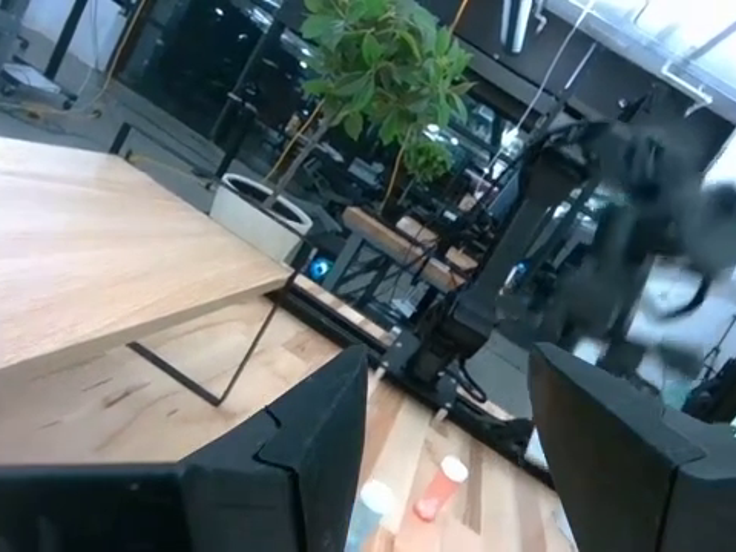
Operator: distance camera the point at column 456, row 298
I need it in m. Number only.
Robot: 0.697
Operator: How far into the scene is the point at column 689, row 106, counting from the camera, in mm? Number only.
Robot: 4107
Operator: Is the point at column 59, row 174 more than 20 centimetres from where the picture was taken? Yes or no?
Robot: yes
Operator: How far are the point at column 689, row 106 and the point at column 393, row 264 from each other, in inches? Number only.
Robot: 134.9
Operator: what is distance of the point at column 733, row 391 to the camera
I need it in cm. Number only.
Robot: 61.6
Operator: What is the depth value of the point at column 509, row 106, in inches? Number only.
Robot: 167.9
